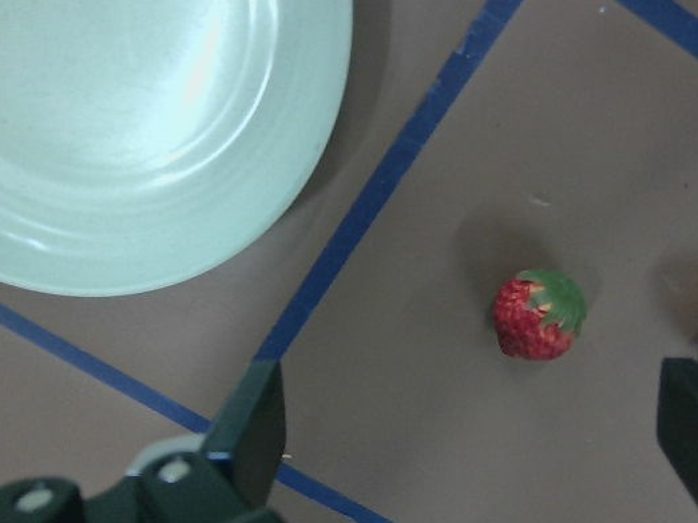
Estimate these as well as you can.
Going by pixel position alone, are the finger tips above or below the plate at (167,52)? below
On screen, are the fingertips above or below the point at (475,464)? above
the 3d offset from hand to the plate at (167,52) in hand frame left by 99 mm / up by 84 mm / forward by 67 mm
